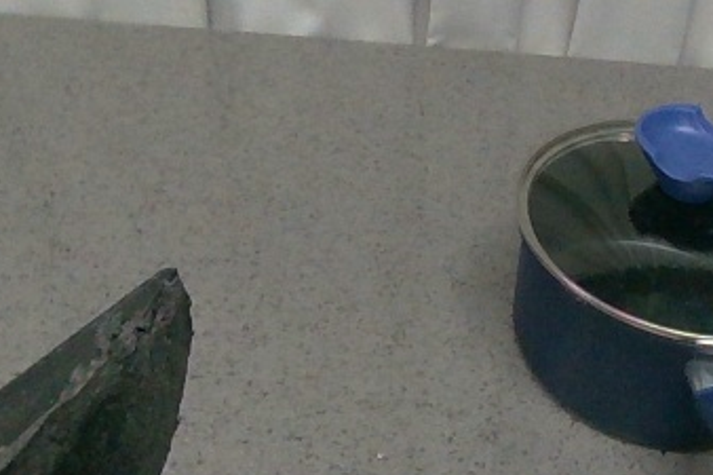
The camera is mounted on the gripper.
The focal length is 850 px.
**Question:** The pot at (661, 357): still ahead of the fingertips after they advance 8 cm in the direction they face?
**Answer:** yes

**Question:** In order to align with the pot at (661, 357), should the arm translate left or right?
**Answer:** right

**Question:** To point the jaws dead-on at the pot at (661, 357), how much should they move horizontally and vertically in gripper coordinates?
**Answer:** right by 7.9 cm and down by 19.6 cm

